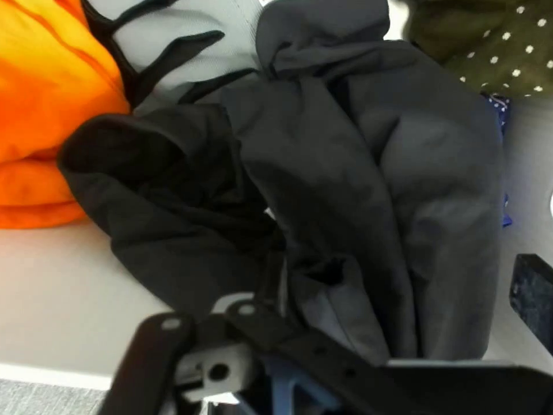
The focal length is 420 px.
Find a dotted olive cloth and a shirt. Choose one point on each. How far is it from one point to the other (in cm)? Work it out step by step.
Dotted olive cloth: pixel (526, 45), depth: about 20.8 cm
Shirt: pixel (377, 173), depth: about 19.5 cm
Offset in the image plane: about 9.8 cm
Depth offset = 20.8 - 19.5 = 1.3 cm
Straight-line distance = sqrt(offset in the image plane^2 + depth offset^2) = sqrt(9.8^2 + 1.3^2) = 9.9 cm
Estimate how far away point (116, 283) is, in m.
0.225
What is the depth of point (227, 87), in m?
0.215
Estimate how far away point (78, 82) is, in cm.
20.5
